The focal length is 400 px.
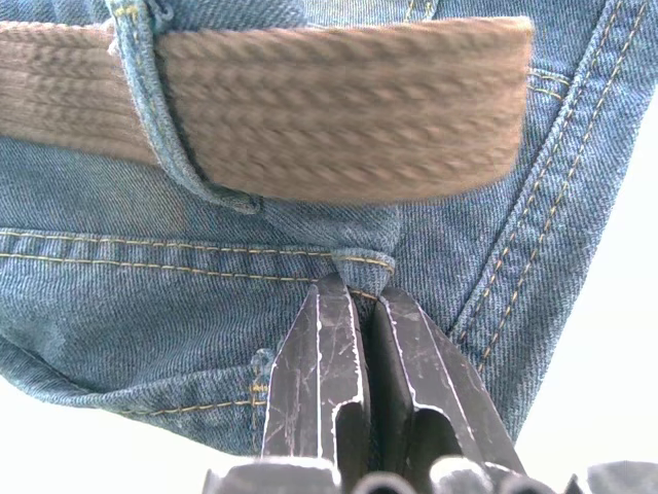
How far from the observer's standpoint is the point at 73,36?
84 mm

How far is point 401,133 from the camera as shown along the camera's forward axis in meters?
0.066

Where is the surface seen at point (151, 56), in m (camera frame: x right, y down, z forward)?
(-0.030, -0.033, 0.069)

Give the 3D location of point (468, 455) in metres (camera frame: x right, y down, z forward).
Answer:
(0.018, 0.027, 0.053)

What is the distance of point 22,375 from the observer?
4.28 inches

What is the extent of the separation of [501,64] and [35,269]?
123 millimetres

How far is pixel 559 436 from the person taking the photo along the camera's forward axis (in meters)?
0.088

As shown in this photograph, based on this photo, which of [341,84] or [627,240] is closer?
[341,84]

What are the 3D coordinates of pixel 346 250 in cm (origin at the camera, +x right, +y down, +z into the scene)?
(0.4, 0.1, 9.0)

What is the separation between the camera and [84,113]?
3.95 inches

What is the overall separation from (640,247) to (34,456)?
0.546ft

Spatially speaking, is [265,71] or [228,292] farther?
[228,292]

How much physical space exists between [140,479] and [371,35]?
0.113 metres

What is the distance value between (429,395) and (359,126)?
4.4 cm

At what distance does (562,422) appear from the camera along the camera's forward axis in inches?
3.49

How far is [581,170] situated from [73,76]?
0.122 metres

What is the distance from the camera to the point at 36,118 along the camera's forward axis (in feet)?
0.352

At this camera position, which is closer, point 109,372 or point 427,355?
point 427,355

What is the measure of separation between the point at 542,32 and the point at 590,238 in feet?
0.201

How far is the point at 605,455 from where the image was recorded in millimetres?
86

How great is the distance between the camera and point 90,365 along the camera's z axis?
0.106 metres
